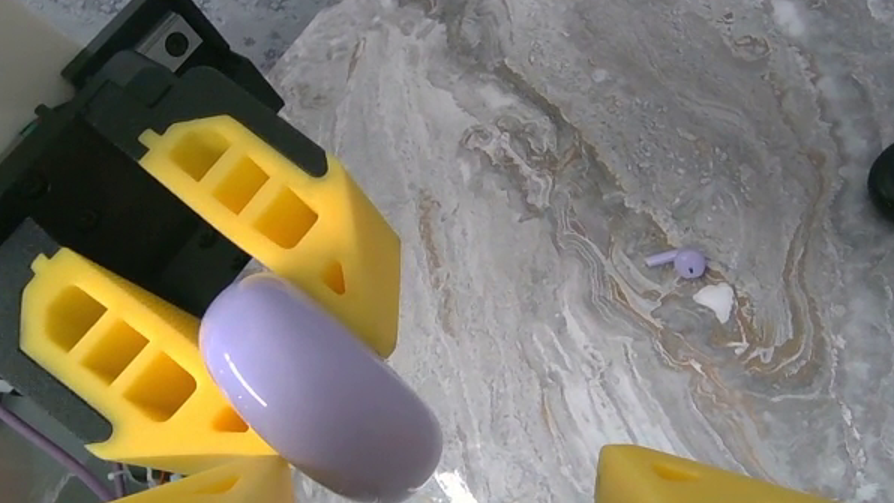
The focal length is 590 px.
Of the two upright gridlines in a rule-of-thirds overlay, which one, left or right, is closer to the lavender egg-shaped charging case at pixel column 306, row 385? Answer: Left.
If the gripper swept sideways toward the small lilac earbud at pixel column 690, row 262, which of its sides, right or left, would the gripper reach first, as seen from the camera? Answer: Left.
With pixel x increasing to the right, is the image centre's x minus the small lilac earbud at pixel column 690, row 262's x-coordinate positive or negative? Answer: Negative.
